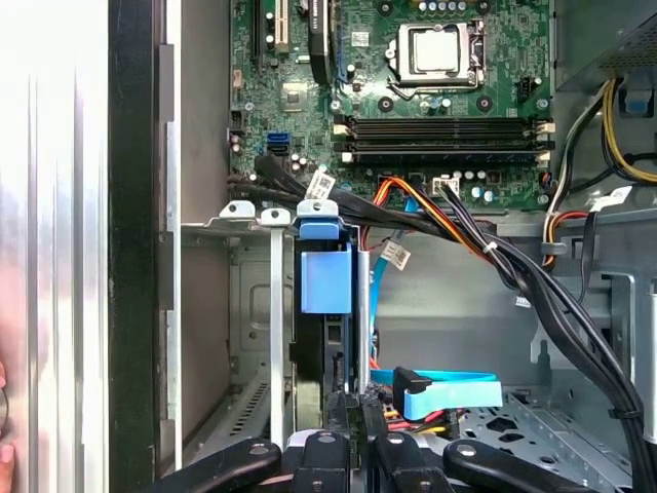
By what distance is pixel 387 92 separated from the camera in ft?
1.016

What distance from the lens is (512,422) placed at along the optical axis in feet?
0.911

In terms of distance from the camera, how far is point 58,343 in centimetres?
33.9

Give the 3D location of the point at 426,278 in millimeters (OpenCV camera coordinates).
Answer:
(79, 22, 326)

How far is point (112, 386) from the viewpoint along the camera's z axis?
0.157 m

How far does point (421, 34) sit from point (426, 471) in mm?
306

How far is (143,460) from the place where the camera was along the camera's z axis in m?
0.157

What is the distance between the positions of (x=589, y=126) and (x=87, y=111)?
404 millimetres

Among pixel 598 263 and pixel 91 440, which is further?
pixel 91 440

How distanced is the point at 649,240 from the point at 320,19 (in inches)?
8.66

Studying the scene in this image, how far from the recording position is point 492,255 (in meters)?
0.250

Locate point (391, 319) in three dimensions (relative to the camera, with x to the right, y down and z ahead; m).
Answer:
(0.051, 0.055, 0.327)

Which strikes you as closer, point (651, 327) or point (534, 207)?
point (651, 327)

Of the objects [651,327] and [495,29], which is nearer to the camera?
[651,327]

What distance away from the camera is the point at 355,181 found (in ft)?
1.015

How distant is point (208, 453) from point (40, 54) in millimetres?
352

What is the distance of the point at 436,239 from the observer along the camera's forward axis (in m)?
0.326
